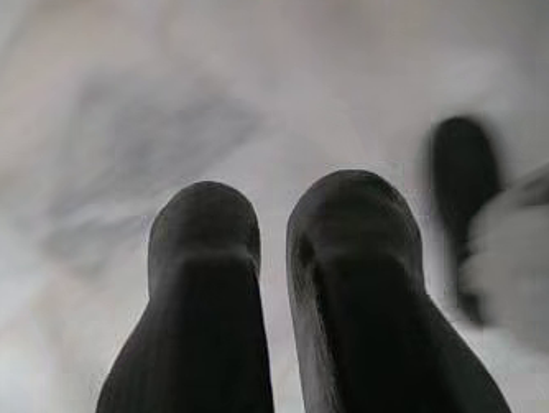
Query: Estimate depth: the spot at (258, 96). Round it.
Result: 60 cm
Query: what depth is the spot at (188, 132) at
Round it.
Result: 61 cm
Query: what depth is the spot at (234, 63) at
Round it.
Result: 60 cm
Query: How far off is the spot at (96, 122) from whoever took this picture? Round it.
Result: 62 cm
Query: Where along the depth axis is the spot at (199, 124), counting from the camera? Round it.
Result: 61 cm
Query: Where along the depth axis is the spot at (96, 293), counting from the camera? Round it.
Result: 65 cm
Query: distance the spot at (96, 122) and the spot at (199, 124)
Round it.
Result: 10 cm
